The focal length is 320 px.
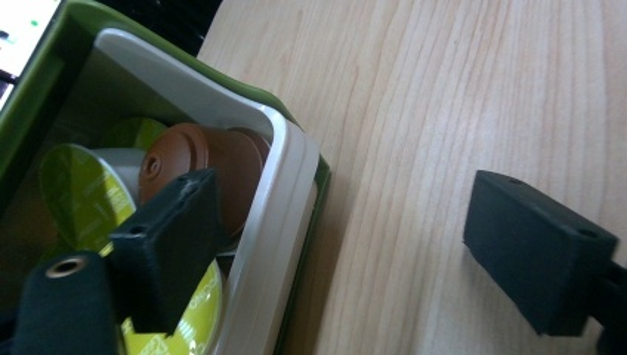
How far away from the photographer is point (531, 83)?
0.402 feet

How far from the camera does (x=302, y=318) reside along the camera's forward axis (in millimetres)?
158

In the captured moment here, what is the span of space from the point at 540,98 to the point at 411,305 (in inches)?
3.61

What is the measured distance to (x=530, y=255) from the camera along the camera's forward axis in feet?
0.234

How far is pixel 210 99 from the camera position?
123 millimetres

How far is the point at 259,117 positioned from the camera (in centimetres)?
12.3

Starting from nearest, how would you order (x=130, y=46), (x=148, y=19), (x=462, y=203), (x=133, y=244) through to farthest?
1. (x=133, y=244)
2. (x=130, y=46)
3. (x=462, y=203)
4. (x=148, y=19)

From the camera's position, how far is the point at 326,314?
0.489ft

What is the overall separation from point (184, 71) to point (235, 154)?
33 millimetres

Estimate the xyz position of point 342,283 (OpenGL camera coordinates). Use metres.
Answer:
(0.013, -0.049, -0.150)

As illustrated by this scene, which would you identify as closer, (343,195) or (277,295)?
(277,295)

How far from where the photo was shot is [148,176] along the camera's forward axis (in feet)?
0.342

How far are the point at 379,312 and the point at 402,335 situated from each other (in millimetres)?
13

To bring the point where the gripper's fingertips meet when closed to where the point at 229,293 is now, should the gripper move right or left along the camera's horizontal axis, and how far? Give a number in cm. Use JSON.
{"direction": "left", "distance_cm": 3.6}

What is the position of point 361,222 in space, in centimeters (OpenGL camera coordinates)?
(2.3, -2.2, -15.5)

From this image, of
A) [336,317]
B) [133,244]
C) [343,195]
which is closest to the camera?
[133,244]

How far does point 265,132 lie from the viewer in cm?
12.8

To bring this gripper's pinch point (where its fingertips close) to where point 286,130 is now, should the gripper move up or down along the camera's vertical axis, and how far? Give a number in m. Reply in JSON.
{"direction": "up", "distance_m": 0.024}

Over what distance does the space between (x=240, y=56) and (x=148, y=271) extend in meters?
0.330

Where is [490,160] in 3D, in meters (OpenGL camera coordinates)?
(0.068, 0.007, -0.123)

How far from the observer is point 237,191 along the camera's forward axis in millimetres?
107

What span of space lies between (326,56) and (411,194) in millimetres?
135

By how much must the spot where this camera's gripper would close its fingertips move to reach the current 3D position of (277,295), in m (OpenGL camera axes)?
(-0.023, -0.034, 0.000)

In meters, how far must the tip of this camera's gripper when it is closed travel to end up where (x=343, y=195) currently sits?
0.056

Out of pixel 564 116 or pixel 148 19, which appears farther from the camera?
pixel 148 19

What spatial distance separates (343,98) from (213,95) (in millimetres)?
100

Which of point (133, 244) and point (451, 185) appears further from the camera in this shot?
point (451, 185)
